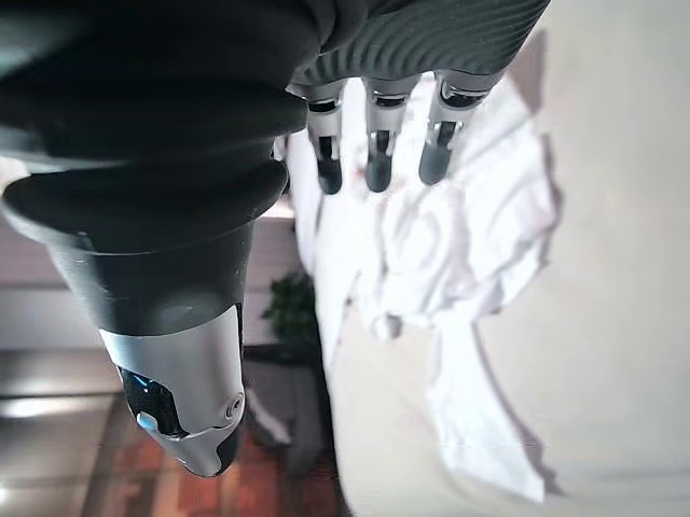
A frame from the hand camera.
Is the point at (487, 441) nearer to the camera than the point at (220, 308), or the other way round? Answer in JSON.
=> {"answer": "point at (220, 308)"}
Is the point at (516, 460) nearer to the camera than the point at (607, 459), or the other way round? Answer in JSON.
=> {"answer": "point at (607, 459)"}
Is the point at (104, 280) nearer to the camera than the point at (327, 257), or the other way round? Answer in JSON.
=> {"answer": "point at (104, 280)"}
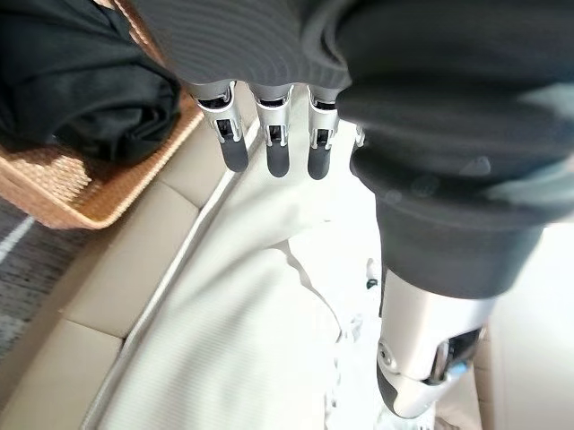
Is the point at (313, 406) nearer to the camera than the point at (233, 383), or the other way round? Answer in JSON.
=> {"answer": "point at (233, 383)"}
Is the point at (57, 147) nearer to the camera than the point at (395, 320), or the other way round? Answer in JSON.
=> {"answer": "point at (395, 320)"}
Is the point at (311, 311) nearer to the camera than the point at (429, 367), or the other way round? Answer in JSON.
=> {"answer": "point at (429, 367)"}
